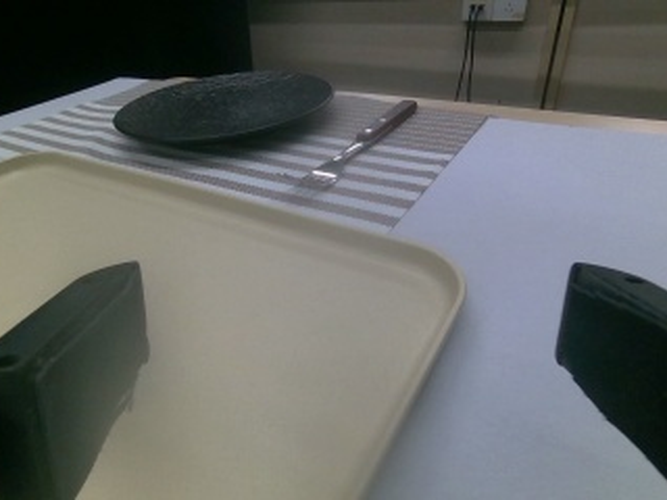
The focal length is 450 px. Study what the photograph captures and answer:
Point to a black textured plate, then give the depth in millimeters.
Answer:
[224,103], 466 millimeters

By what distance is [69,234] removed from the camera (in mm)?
273

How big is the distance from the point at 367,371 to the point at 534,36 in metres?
1.448

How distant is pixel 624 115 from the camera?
1.328 meters

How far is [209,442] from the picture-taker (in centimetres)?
15.0

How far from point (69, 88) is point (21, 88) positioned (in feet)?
0.316

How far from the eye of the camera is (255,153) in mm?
369

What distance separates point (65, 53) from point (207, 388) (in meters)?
0.928

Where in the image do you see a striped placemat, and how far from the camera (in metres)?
(422, 165), 0.331 metres

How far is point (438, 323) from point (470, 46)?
1.432 m

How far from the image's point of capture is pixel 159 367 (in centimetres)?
18.0

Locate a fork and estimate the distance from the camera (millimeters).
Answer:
(359, 142), 365 millimeters

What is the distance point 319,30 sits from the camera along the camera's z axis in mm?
1563

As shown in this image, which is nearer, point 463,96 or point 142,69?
point 142,69

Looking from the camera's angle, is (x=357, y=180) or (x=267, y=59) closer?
(x=357, y=180)

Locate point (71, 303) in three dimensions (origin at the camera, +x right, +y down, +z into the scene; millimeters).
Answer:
(-42, 9, 70)

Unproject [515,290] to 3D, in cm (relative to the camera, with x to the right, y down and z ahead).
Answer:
(8.3, 1.9, 21.2)

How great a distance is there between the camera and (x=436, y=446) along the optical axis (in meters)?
0.149

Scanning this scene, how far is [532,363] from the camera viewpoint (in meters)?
0.177

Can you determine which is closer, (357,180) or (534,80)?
(357,180)
